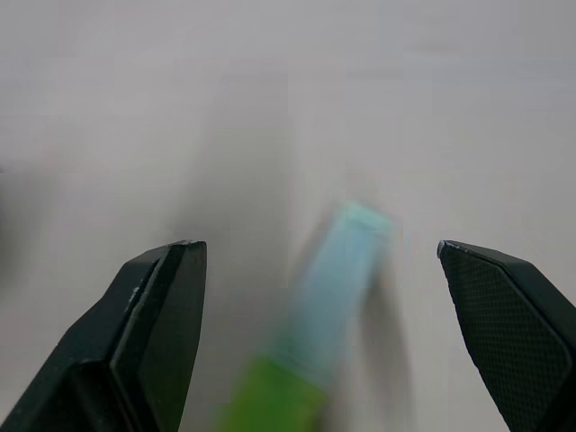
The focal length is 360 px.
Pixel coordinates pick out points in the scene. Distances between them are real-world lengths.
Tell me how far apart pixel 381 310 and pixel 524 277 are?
0.071 m

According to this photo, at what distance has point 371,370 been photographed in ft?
0.413

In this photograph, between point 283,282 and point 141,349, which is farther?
point 283,282

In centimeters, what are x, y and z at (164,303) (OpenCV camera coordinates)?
(-2.2, 1.6, 6.6)

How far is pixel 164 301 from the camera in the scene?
0.066 meters

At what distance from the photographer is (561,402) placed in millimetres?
60

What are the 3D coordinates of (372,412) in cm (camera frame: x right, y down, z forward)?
(3.0, 6.6, 11.8)

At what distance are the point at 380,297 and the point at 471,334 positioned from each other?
0.054m

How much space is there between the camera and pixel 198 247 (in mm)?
90

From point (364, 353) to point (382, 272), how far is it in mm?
33

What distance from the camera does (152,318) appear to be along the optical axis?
0.062 metres

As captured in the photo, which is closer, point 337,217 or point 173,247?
point 173,247

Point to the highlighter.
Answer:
[316, 332]

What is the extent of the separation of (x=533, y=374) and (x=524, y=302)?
0.042ft

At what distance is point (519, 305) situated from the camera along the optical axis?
67 mm

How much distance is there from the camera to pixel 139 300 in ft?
0.210

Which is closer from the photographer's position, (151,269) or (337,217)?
(151,269)

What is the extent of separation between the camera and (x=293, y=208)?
16.4 centimetres
